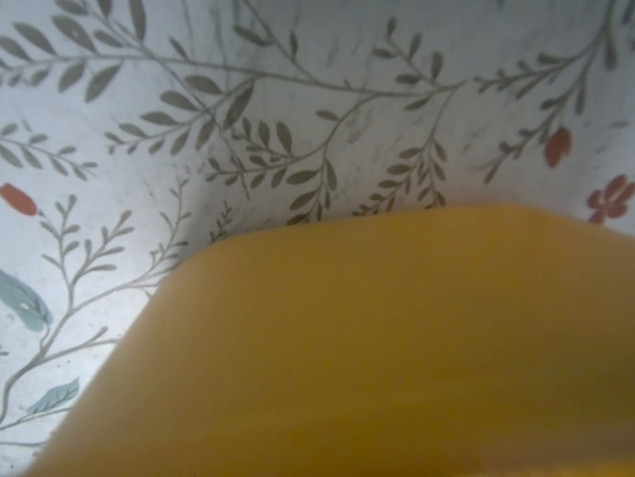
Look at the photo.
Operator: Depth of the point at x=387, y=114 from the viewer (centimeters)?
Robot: 7 centimeters
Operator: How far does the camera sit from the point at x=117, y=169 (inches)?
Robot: 3 inches
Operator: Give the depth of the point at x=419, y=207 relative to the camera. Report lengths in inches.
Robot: 3 inches
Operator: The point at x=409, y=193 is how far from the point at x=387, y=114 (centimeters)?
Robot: 2 centimeters
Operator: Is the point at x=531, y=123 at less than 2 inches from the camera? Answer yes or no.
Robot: No
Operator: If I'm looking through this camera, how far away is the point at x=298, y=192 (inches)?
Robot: 3 inches
